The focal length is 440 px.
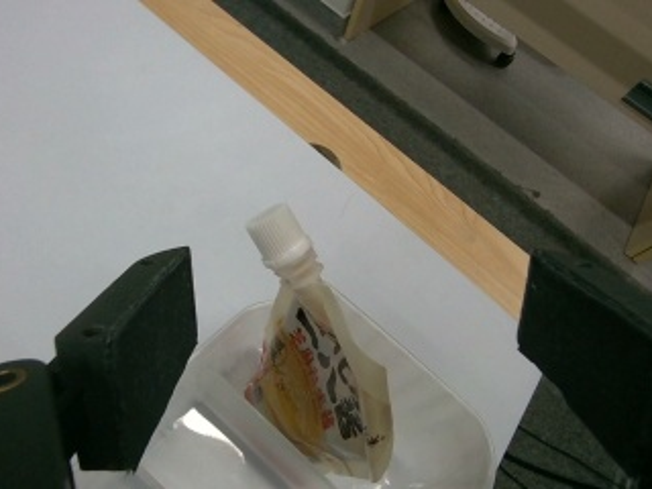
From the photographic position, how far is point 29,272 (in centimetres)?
27.2

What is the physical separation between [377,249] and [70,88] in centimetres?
28.0

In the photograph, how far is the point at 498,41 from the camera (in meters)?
1.640

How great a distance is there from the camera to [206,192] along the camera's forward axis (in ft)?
1.110

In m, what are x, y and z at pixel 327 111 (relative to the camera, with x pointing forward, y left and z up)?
(0.449, -0.001, 0.135)

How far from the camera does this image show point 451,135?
1.428 meters

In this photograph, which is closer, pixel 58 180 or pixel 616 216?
pixel 58 180

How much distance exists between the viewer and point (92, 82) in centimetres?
36.1

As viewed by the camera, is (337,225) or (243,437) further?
(337,225)

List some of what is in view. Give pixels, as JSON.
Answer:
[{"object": "spouted pouch", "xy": [320, 375]}]

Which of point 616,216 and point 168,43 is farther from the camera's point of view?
point 616,216

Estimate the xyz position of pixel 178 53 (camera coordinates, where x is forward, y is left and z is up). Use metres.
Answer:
(0.403, 0.136, 0.176)

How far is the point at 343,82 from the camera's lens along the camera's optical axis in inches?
55.88

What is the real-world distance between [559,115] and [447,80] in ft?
1.499

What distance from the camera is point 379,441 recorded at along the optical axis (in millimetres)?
147

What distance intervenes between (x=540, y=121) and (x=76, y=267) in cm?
167.7

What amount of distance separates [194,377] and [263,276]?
0.086m

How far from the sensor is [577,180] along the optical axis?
4.880 ft
